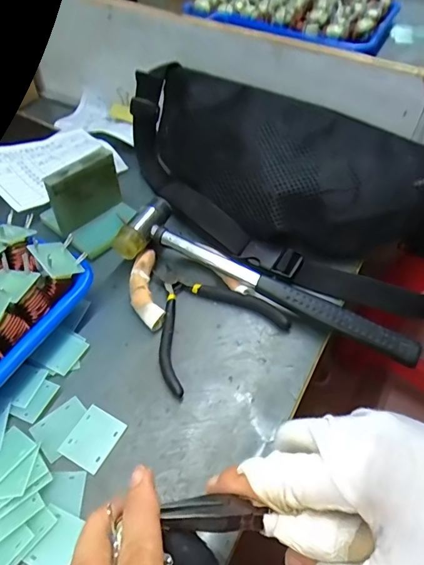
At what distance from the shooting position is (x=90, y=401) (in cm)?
28.9

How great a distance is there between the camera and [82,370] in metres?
0.304

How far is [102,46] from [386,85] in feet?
1.057

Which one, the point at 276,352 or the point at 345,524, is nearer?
the point at 345,524

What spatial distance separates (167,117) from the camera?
0.449 m

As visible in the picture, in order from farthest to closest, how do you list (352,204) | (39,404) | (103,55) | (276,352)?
(103,55), (352,204), (276,352), (39,404)

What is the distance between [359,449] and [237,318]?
0.176 m

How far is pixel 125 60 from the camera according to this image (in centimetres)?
48.7

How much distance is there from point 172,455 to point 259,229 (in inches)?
7.81

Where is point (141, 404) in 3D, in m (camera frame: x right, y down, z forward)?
(-0.048, 0.083, 0.289)

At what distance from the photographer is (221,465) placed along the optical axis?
26.4 cm

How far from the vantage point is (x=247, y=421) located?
11.12 inches

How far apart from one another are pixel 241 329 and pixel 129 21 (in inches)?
14.08

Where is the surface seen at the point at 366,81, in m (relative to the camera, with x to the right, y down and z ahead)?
(0.136, -0.176, 0.373)

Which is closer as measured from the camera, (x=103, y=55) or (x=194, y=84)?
(x=194, y=84)

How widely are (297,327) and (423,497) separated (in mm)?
182

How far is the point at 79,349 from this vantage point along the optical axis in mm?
314

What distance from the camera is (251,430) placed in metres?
0.278

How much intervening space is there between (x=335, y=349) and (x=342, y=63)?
751mm

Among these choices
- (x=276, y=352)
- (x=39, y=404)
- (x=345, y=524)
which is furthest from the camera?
(x=276, y=352)

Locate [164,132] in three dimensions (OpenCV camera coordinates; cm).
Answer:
(-5.0, -16.0, 45.1)

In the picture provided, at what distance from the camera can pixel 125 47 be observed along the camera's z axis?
0.475m

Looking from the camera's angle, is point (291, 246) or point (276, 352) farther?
point (291, 246)
